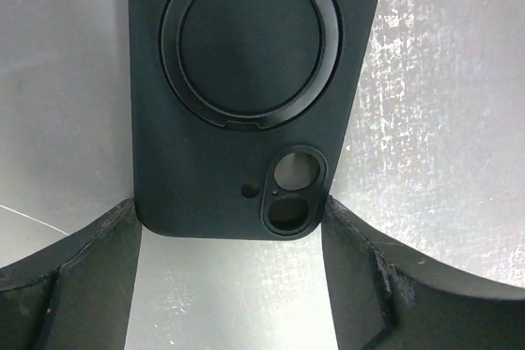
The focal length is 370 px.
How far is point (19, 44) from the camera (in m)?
0.12
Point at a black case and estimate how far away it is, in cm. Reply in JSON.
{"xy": [250, 30], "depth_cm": 11.2}
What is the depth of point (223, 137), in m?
0.13
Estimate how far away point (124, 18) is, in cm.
11.7
